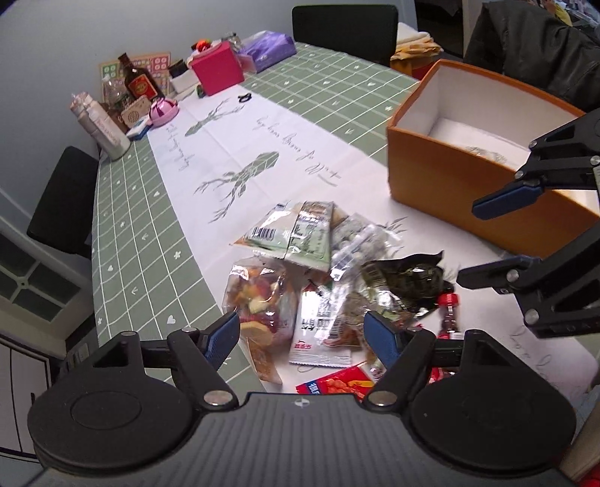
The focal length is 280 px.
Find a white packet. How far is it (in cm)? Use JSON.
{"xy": [315, 330], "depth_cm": 28.6}
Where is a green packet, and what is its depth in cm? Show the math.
Pixel: (297, 231)
Edges: (248, 231), (330, 237)
Apparent span = √((330 − 248)² + (237 − 231)²) = 82 px
Real span ≈ 8.9 cm
Depth = focal length × real span ÷ apparent span = 280 × 8.9 ÷ 82 = 30.4 cm
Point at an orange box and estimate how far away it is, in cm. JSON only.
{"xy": [450, 187], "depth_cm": 26.4}
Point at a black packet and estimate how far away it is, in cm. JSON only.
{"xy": [408, 276], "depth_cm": 26.3}
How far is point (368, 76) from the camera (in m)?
0.53
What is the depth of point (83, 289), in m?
1.25
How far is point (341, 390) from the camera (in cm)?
24.5
